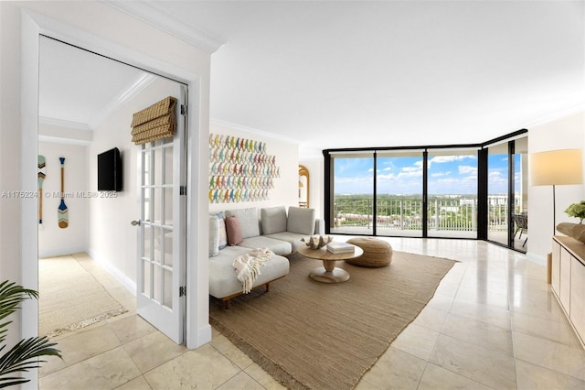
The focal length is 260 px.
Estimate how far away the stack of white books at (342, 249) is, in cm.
345.0
